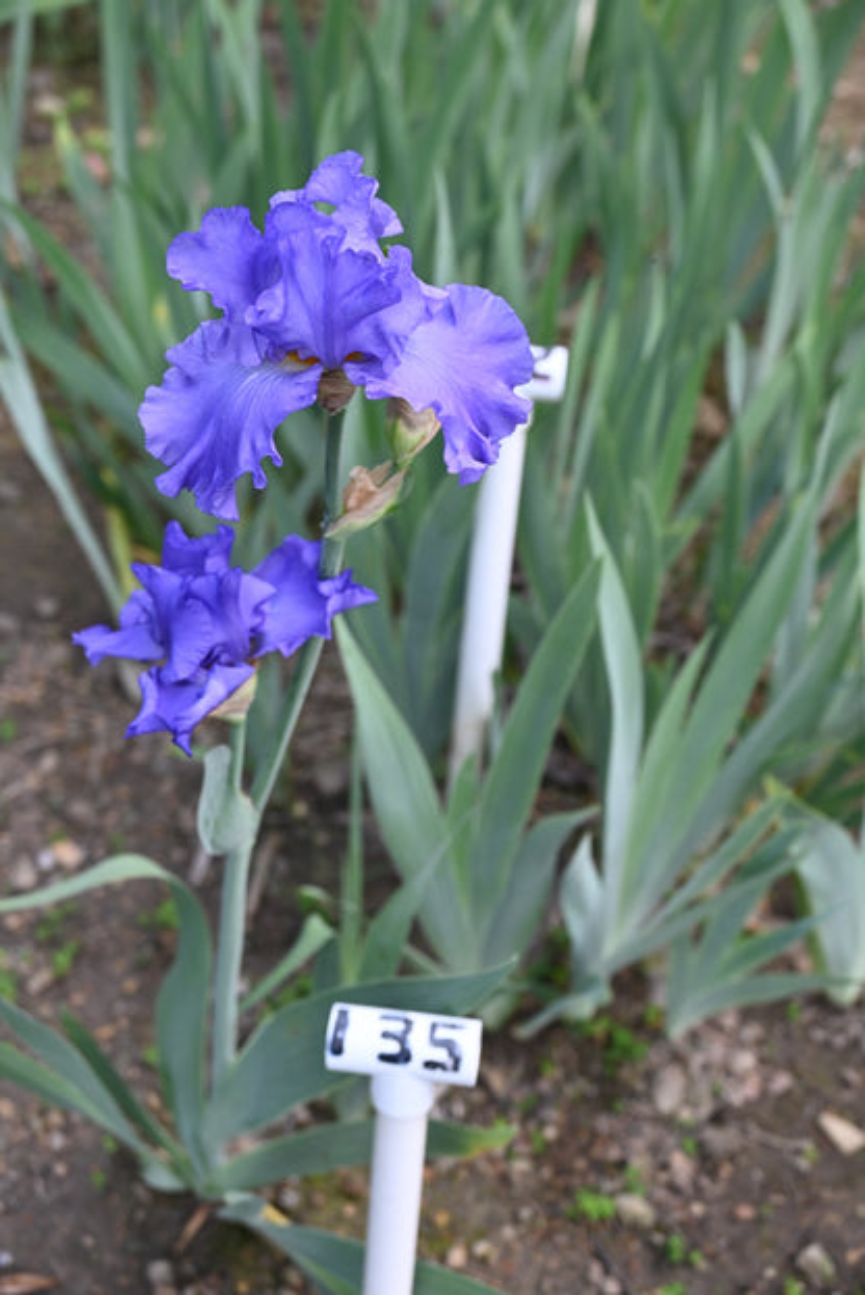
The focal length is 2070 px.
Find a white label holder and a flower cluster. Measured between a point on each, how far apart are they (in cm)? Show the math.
White label holder: at (495, 570), depth ≈ 152.5 cm
Flower cluster: at (271, 373), depth ≈ 99.9 cm
Gap across the image ≈ 14.6 cm
Depth gap = 152.5 − 99.9 = 52.6 cm
Straight-line distance = √(gap across the image² + depth gap²) = √(14.6² + 52.6²) = 54.6 cm
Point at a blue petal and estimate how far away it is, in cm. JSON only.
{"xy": [221, 414], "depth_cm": 98.4}
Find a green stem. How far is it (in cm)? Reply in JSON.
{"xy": [263, 786], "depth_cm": 122.9}
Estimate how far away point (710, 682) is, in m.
1.498
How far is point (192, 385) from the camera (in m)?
0.992
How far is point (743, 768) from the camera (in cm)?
158.5
